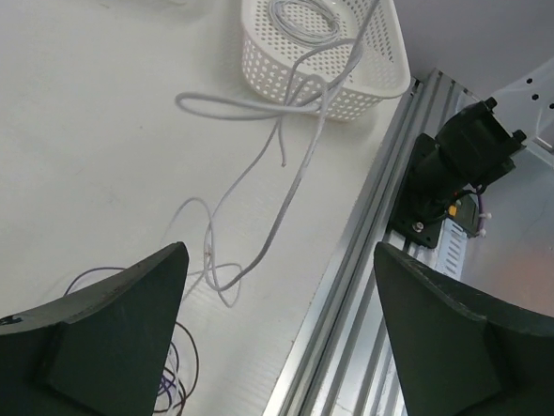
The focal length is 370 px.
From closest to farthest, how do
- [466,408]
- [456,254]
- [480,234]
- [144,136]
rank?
[466,408]
[144,136]
[456,254]
[480,234]

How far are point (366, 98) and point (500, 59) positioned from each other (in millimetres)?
360

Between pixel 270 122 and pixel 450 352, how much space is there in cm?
43.2

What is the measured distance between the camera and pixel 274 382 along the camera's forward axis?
33.4cm

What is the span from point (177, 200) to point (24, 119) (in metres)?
0.17

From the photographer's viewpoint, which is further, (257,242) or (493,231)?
(493,231)

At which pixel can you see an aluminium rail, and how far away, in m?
(356, 287), 0.410 m

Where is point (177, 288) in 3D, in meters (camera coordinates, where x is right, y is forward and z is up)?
(-0.037, 0.138, -0.030)

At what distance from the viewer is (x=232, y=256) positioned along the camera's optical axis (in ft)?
1.24

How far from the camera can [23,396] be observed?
60mm

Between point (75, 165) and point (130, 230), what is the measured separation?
88 millimetres

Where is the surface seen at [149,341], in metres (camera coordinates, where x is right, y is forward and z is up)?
(-0.038, 0.110, -0.040)

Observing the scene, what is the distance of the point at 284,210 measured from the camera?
422 millimetres

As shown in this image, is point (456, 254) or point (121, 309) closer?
point (121, 309)

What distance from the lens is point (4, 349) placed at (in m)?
0.05

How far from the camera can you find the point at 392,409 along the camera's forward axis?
355 mm

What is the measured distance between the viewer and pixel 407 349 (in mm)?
111

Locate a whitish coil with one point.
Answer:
(304,15)

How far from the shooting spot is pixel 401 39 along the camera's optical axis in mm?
540
